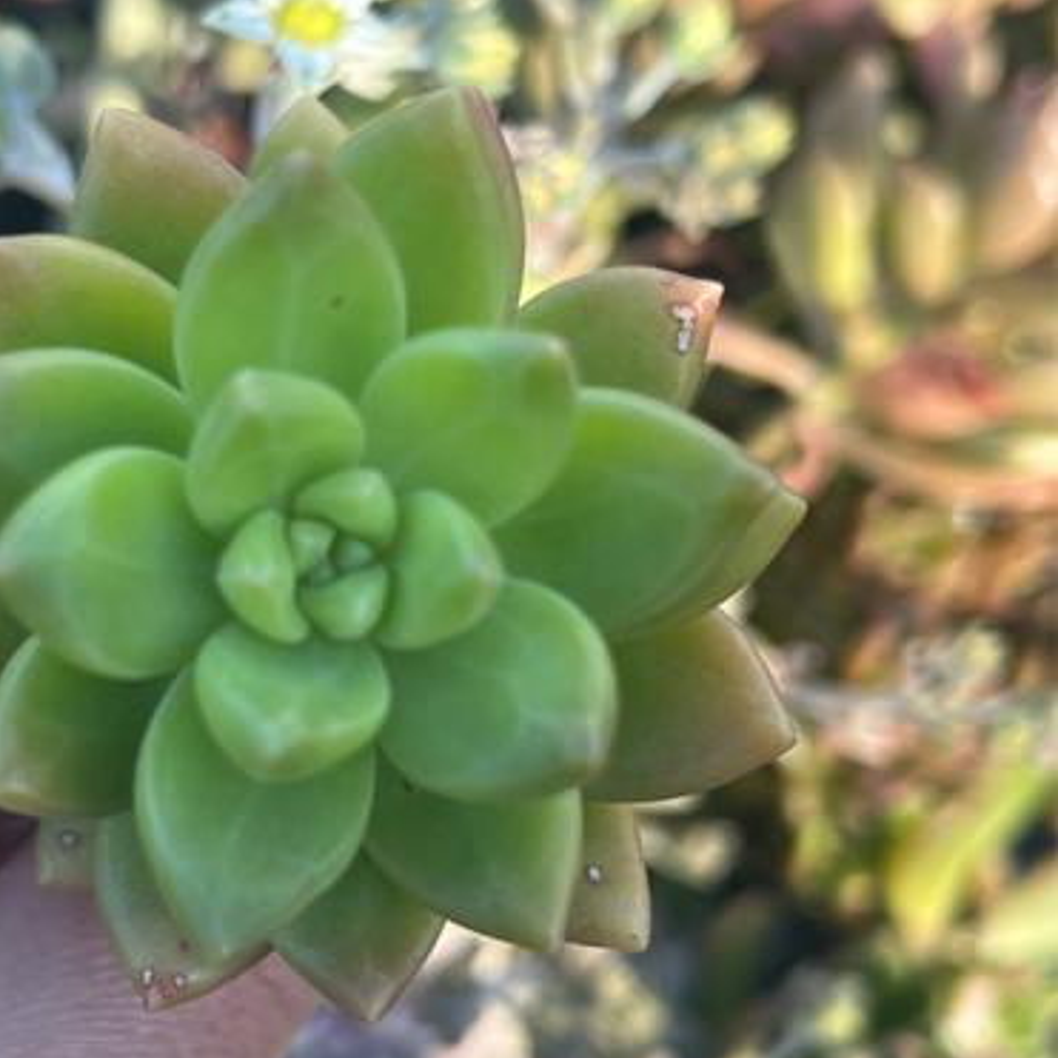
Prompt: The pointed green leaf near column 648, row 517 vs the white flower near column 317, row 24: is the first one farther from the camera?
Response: no

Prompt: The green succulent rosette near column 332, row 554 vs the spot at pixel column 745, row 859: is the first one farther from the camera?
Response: no

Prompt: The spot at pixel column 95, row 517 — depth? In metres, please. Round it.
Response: 0.10

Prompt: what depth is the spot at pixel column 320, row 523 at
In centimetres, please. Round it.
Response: 11

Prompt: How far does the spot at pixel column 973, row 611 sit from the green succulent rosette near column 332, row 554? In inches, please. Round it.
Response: 6

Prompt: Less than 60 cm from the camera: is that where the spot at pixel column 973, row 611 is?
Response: yes

